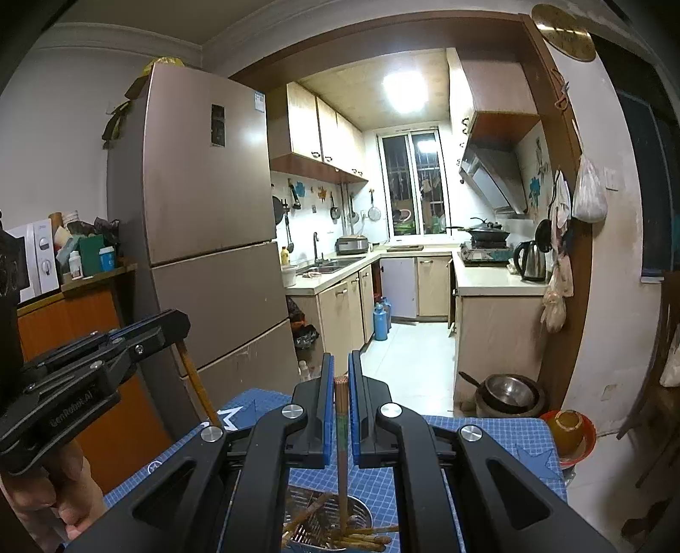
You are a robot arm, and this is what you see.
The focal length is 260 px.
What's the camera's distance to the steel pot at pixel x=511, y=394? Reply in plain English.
Its depth is about 40.5 inches.
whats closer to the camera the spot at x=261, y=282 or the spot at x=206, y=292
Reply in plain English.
The spot at x=206, y=292 sits closer.
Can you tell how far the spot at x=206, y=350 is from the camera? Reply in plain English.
About 29.6 inches from the camera.
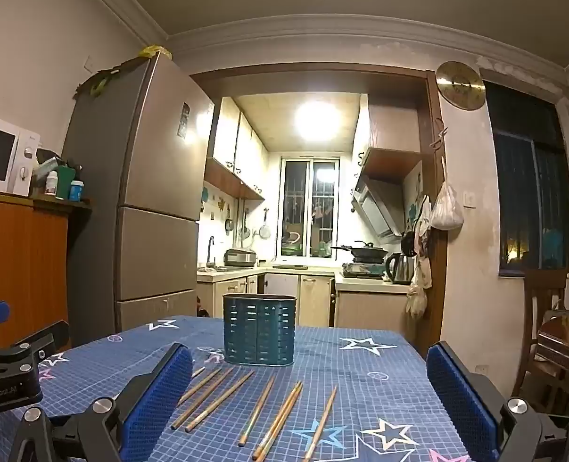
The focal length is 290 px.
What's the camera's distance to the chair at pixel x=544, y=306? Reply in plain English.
Its depth is about 46.3 inches.
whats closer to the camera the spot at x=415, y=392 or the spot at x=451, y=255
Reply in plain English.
The spot at x=415, y=392 sits closer.
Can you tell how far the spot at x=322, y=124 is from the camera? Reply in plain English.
About 116.4 inches from the camera.
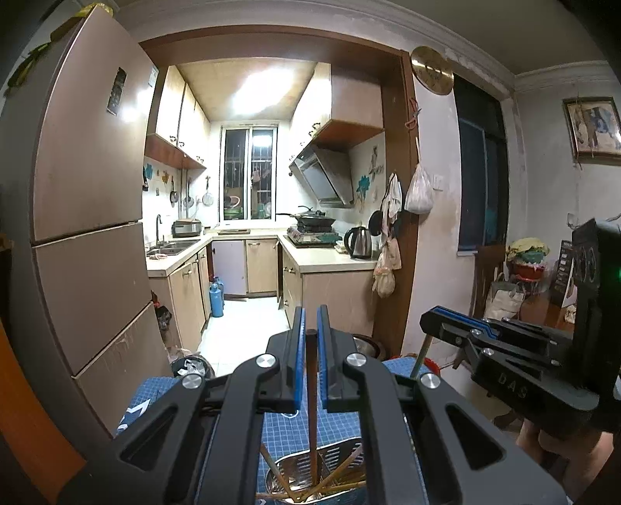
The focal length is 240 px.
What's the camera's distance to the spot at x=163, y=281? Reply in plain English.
Its depth is about 48.0 inches.
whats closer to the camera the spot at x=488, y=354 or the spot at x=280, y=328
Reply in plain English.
The spot at x=488, y=354 sits closer.
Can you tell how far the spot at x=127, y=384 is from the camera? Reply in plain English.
About 21.1 inches from the camera.
